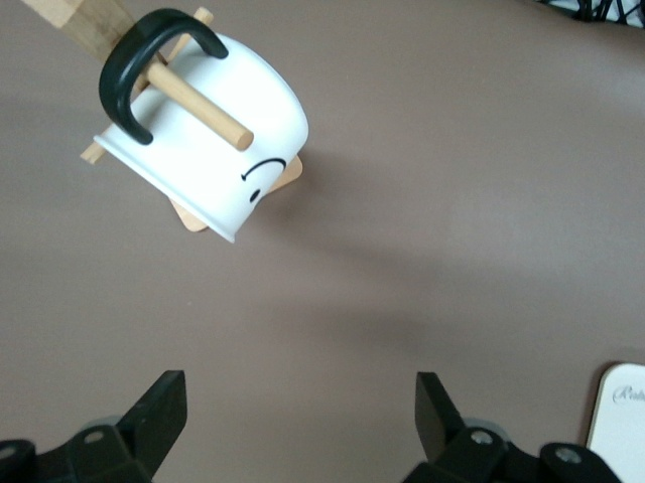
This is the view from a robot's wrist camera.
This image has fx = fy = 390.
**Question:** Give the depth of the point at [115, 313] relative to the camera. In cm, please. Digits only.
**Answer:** 48.2

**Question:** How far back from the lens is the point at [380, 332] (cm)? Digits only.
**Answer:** 51.4

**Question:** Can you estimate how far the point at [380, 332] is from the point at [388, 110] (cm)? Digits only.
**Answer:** 28.8

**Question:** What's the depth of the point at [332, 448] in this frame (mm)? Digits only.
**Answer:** 519

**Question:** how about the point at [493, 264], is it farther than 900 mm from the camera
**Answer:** no

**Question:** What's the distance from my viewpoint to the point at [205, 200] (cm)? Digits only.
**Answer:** 20.1

